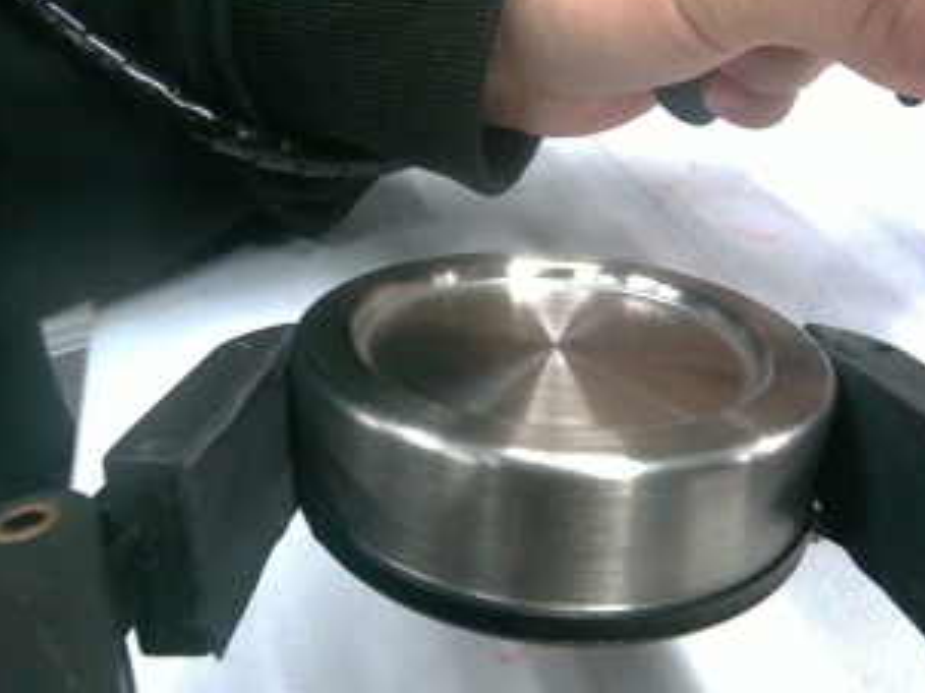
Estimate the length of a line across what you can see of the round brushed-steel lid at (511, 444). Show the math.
Real size ≈ 6.0 cm
Endpoints: (297, 434), (815, 460)
Size in pixels = √((815 − 297)² + (460 − 434)²) = 519 px
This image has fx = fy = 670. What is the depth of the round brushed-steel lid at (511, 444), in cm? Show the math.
Distance = focal length × real size ÷ size in pixels = 670 × 6.0 ÷ 519 = 7.7 cm
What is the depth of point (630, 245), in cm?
22.9
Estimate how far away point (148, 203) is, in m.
0.201
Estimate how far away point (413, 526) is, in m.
0.070
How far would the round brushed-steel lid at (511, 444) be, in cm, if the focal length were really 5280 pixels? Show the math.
Distance = focal length × real size ÷ size in pixels = 5280 × 6.0 ÷ 519 = 61.0 cm
